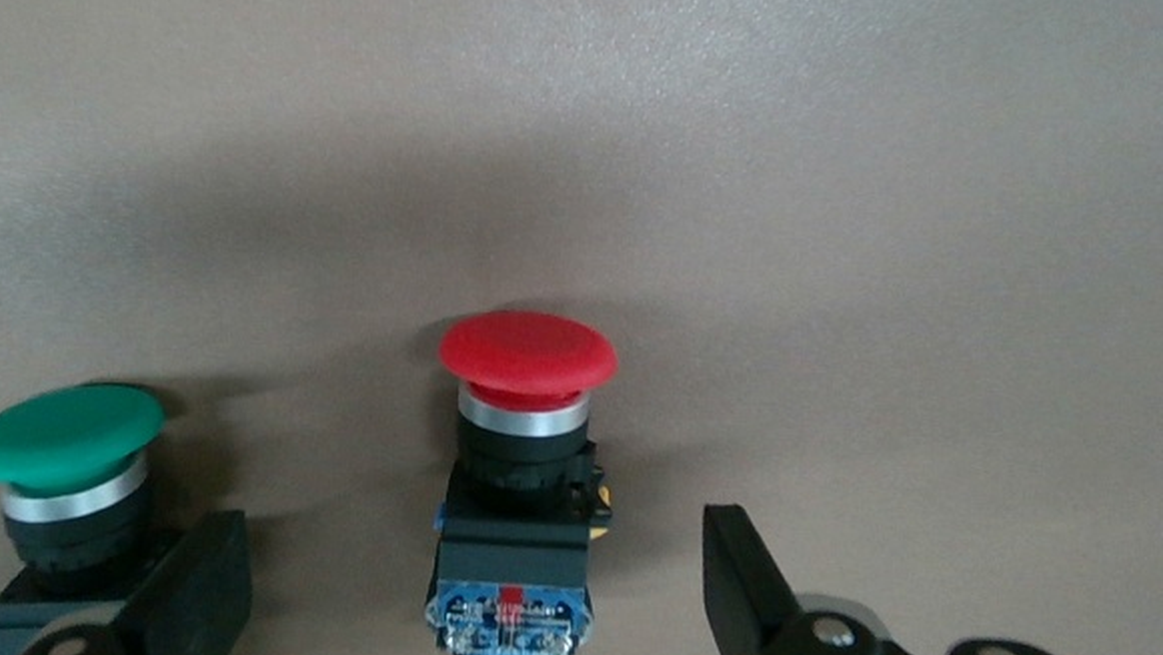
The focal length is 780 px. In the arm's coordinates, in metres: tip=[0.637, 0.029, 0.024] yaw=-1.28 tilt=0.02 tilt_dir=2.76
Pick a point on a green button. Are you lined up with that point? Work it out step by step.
Green button: at (65, 479)
Spot straight below the gripper: (478, 506)
Gap right in the image ≈ -0.088 m
Gap up in the image ≈ 0.010 m
Image right, in the arm's axes = (cos(yaw), sin(yaw)) = (cos(-1.28), sin(-1.28)) = (0.287, -0.958)
Image up, in the arm's axes = (-sin(yaw), cos(yaw)) = (0.958, 0.287)
Move = gap right × image right + gap up × image up = -0.088 × (0.287, -0.958) + 0.010 × (0.958, 0.287) = (-0.016, 0.087) m
Target = tip + move = (0.637, 0.029) + (-0.016, 0.087) = (0.621, 0.116) m
Length of the move = √((-0.016)² + 0.087²) = 0.088 m
Lined up (within 0.02 m)? 0.088 ≥ 0.02, so no
